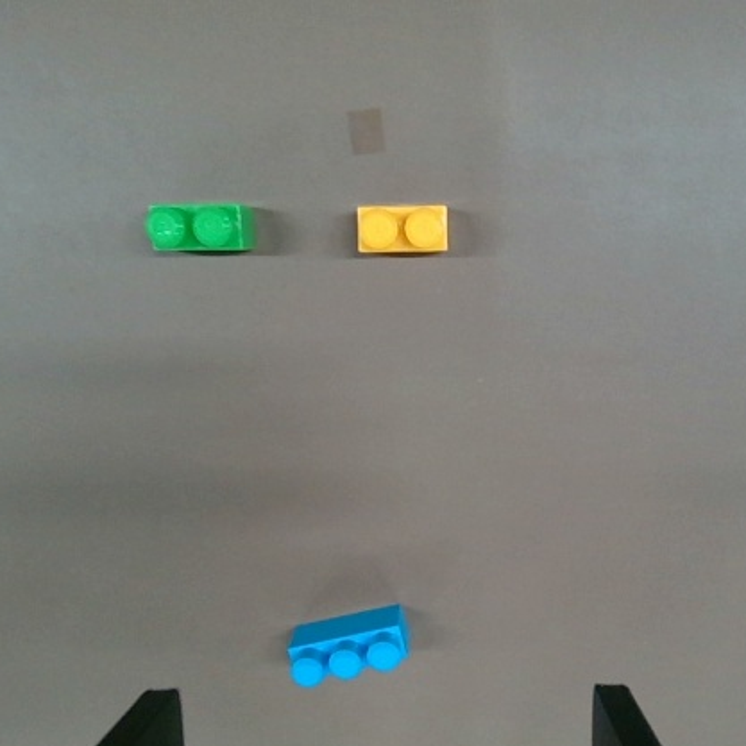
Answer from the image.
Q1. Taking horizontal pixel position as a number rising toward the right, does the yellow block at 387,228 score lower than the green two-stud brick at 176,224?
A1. No.

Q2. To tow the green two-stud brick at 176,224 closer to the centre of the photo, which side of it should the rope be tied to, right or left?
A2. Right.

